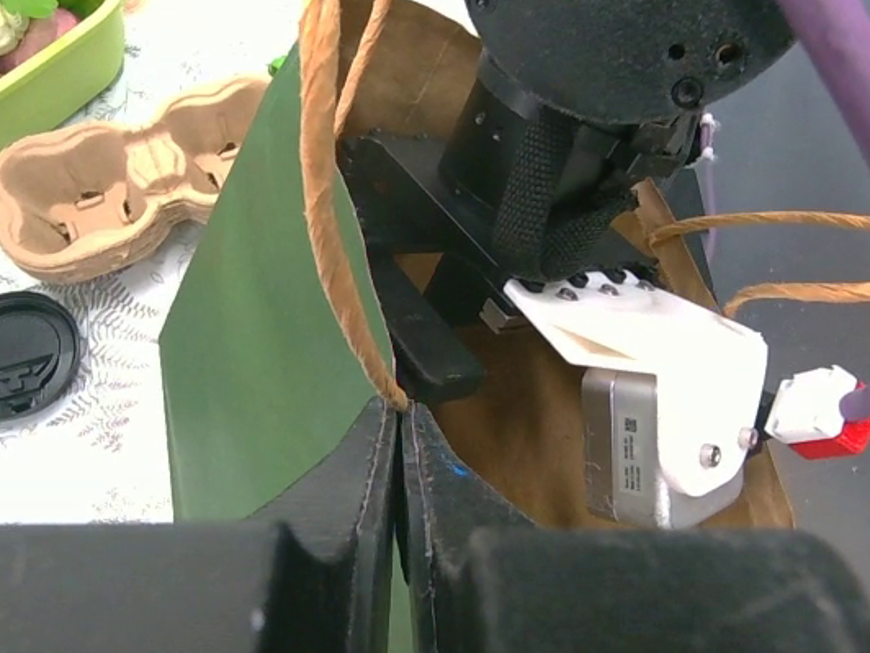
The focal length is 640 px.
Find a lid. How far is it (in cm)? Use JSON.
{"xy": [5, 357], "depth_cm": 42.6}
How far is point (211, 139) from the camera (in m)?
0.473
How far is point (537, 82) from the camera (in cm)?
10.8
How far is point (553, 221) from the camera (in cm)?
17.5
